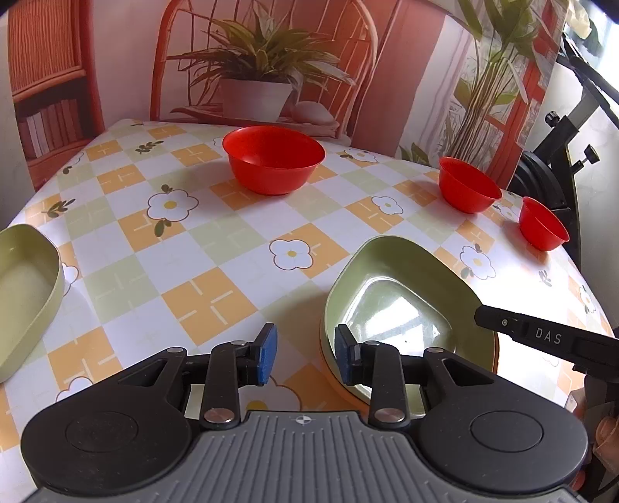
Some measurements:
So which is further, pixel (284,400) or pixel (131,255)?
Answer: pixel (131,255)
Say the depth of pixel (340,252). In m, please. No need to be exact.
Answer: 0.29m
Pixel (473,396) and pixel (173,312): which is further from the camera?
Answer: pixel (173,312)
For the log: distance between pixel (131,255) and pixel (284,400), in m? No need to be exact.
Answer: 0.18m
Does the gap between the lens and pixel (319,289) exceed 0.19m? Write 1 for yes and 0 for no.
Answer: 1
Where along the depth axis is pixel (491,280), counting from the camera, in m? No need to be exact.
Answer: 0.31m
